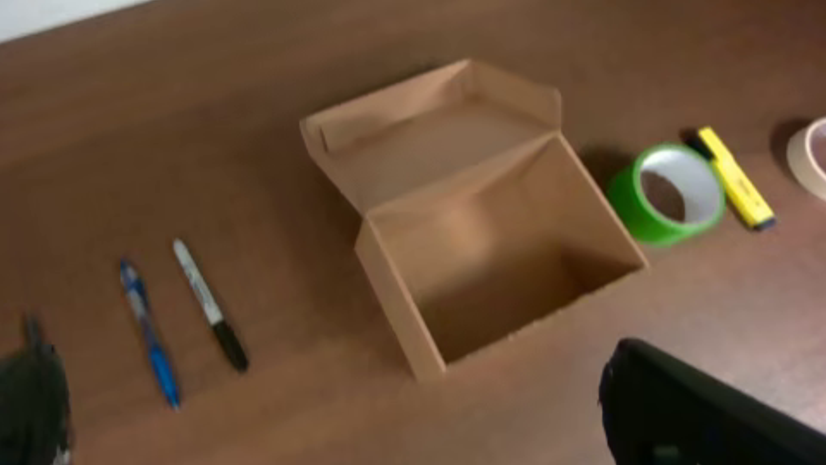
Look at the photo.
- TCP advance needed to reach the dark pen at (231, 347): 30.5 cm
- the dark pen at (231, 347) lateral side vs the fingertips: left
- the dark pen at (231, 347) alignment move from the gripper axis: left 9.8 cm, then down 28.4 cm
